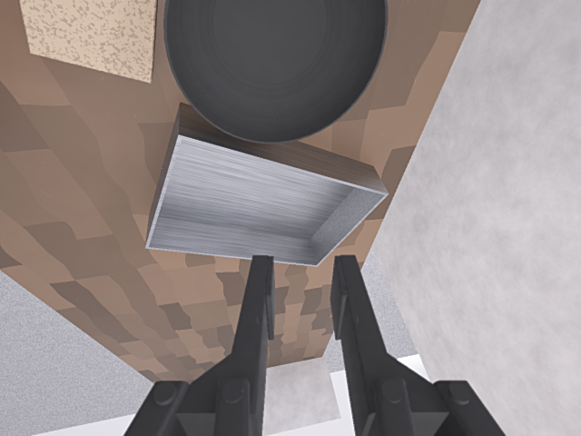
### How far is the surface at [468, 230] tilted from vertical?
approximately 0 degrees

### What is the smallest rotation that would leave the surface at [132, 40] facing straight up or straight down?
approximately 0 degrees

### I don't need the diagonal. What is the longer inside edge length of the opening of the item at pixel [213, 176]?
approximately 22.0 cm

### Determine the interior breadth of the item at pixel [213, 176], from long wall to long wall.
approximately 14.8 cm

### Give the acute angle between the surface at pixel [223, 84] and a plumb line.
approximately 51 degrees

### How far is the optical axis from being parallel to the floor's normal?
approximately 52 degrees

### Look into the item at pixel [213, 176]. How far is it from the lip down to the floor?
approximately 4.4 cm

